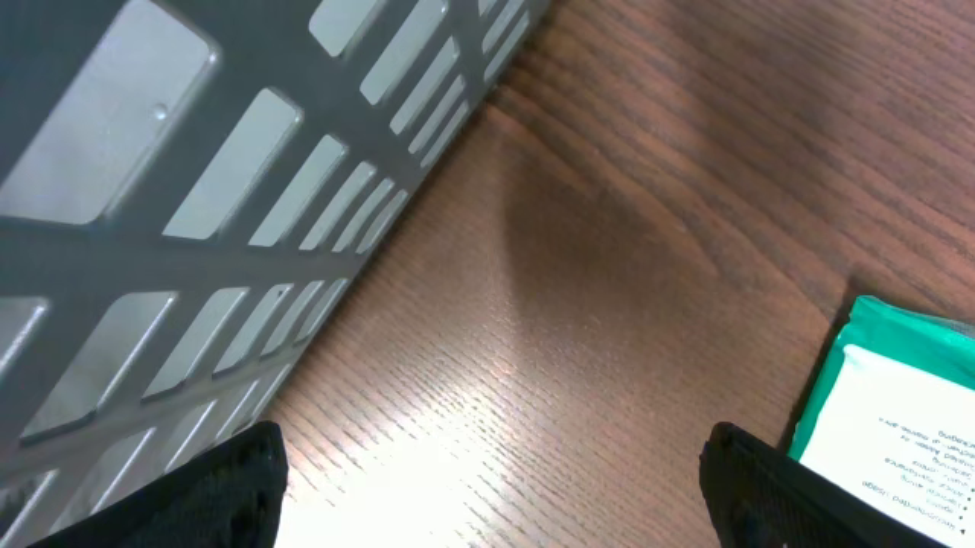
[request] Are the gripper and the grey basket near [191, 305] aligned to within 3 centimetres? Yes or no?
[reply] no
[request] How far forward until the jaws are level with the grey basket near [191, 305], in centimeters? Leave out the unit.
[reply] 2.6
